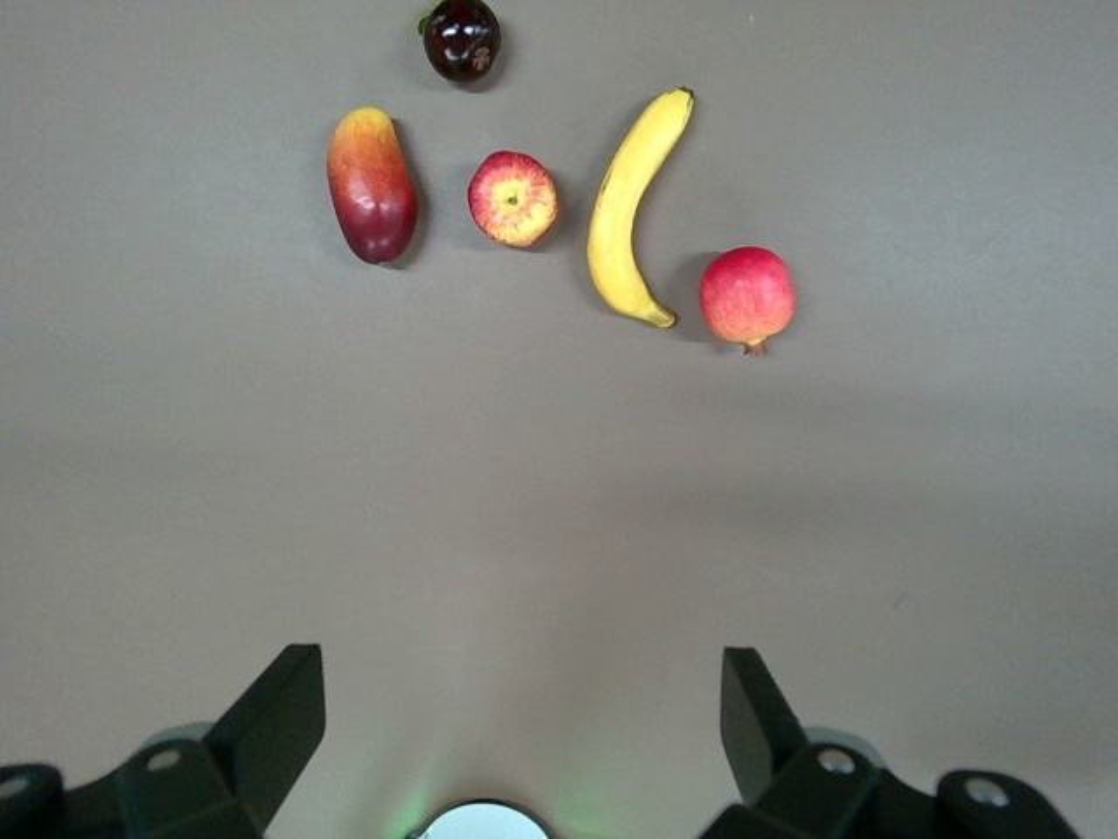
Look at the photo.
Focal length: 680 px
For the fruit at (367, 166), is its width over 9.5 cm?
No
Could you tell me the width of the apple at (514, 200)?
7.1 cm
The fruit at (367, 166) — real length?
11.8 cm
I want to know how far the fruit at (367, 166) is from the camera.
53.0 cm
What distance separates the banana at (641, 152) from the camera?
53.7 cm
What is the distance between the fruit at (367, 166) and the banana at (641, 152), measured point to point?
21.7 cm
